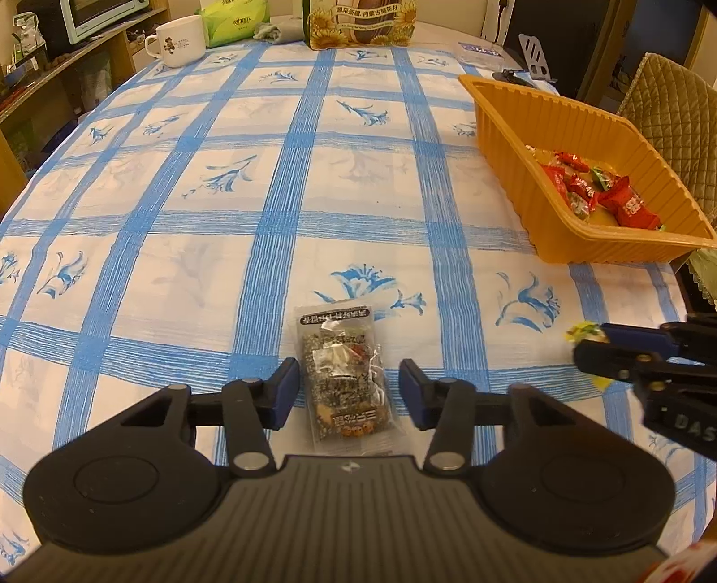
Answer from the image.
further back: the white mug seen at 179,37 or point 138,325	The white mug seen at 179,37
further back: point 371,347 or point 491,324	Point 491,324
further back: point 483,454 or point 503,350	Point 503,350
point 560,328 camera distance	19.8 cm
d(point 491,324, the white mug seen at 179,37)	61.2 cm
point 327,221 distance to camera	23.8 cm
